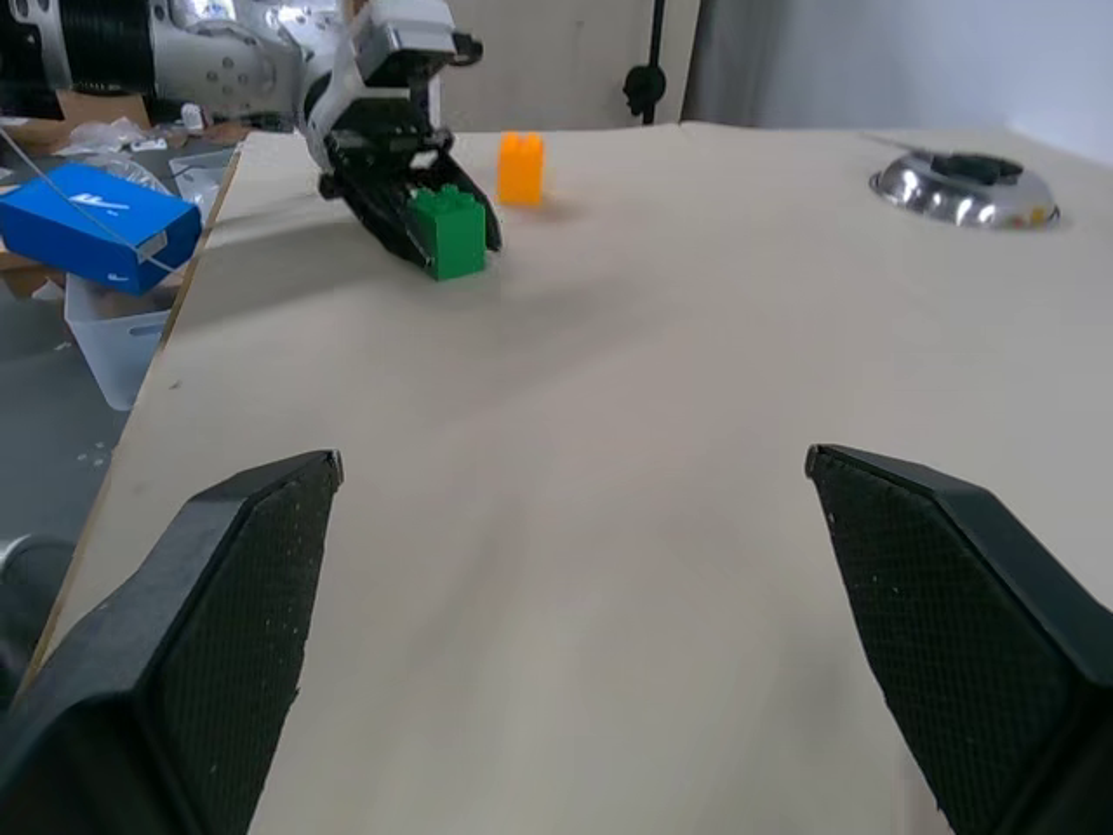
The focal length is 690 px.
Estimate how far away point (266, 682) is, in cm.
7.3
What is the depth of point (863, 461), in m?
0.091
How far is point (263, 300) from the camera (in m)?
0.370
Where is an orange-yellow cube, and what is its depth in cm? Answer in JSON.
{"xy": [524, 152], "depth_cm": 46.4}
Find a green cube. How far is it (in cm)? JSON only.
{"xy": [449, 216], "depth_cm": 36.7}
